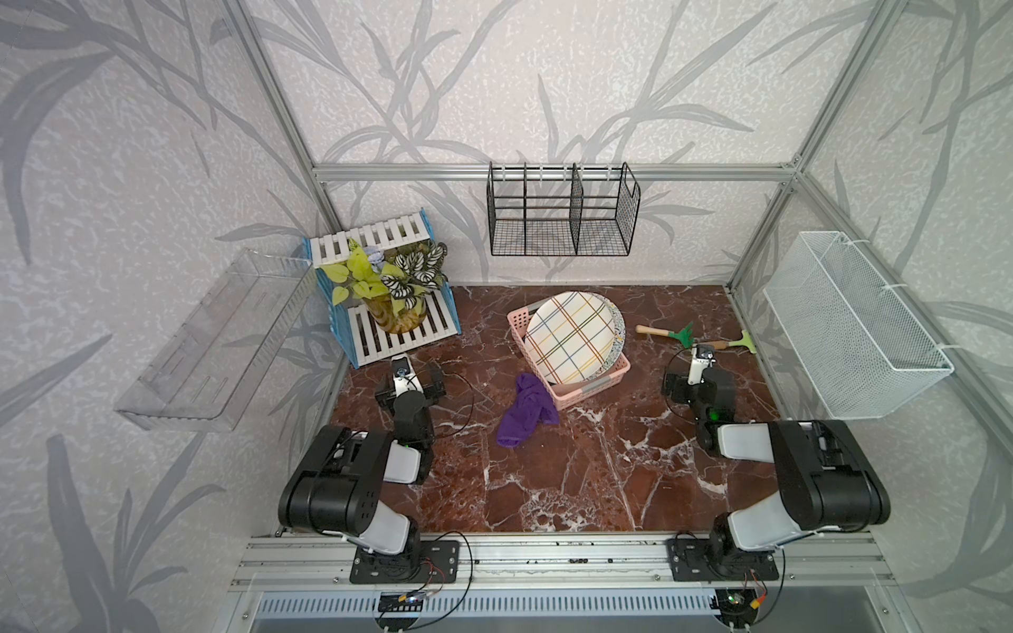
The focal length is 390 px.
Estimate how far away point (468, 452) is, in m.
0.89
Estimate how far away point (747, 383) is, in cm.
101.3
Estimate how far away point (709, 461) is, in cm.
88.2
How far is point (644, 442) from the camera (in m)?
0.91
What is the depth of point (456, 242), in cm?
114.8
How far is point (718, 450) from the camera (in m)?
0.69
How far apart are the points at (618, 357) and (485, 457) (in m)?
0.40
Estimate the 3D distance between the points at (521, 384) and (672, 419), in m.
0.38
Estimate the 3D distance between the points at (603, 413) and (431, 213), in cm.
70.2
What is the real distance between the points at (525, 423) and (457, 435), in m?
0.16
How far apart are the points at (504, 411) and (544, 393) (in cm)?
10.9
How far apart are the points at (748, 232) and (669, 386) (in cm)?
56.6
